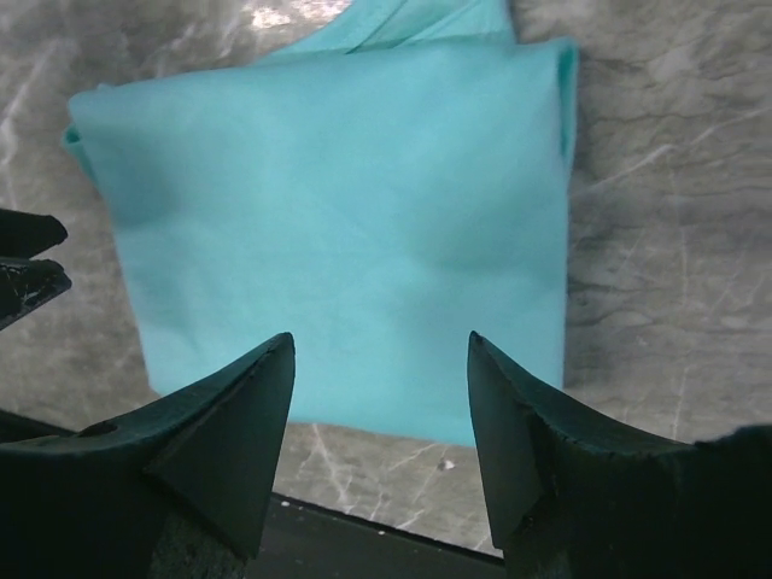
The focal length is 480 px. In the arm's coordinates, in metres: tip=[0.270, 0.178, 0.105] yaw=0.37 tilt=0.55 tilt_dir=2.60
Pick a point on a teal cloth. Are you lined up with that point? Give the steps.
Teal cloth: at (355, 192)
Spot straight below the gripper: (426, 284)
Gap right in the image ≈ -0.034 m
Gap up in the image ≈ 0.031 m
Image right, in the arm's axes = (cos(yaw), sin(yaw)) = (cos(0.37), sin(0.37)) = (0.932, 0.362)
Image up, in the arm's axes = (-sin(yaw), cos(yaw)) = (-0.362, 0.932)
Move = gap right × image right + gap up × image up = -0.034 × (0.932, 0.362) + 0.031 × (-0.362, 0.932) = (-0.043, 0.017) m
New position = tip + move = (0.270, 0.178) + (-0.043, 0.017) = (0.227, 0.195) m
Length of the move = √((-0.043)² + 0.017²) = 0.046 m
Lined up (within 0.02 m)? 0.046 ≥ 0.02, so no
